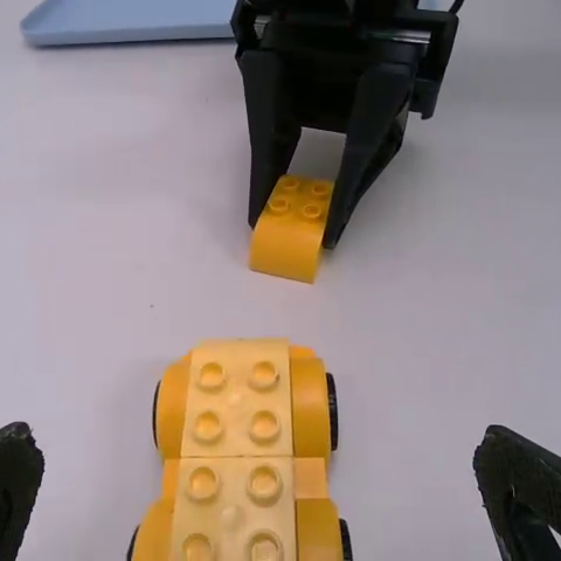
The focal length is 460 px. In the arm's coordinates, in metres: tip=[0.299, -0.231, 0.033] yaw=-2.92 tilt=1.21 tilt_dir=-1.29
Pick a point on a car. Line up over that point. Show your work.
Car: at (236, 404)
Going straight down, the gripper lands at: (273, 501)
Gap right in the picture ≈ -0.009 m
Gap up in the picture ≈ 0.028 m
Picture right, in the arm's axes = (cos(yaw), sin(yaw)) = (cos(-2.92), sin(-2.92)) = (-0.976, -0.220)
Picture up, in the arm's axes = (-sin(yaw), cos(yaw)) = (0.220, -0.976)
Move = gap right × picture right + gap up × picture up = -0.009 × (-0.976, -0.220) + 0.028 × (0.220, -0.976) = (0.015, -0.025) m
Target = tip + move = (0.299, -0.231) + (0.015, -0.025) = (0.314, -0.256) m
Distance to move = √(0.015² + (-0.025)²) = 0.029 m
Lined up before the move (within 0.02 m)? 0.029 ≥ 0.02, so no
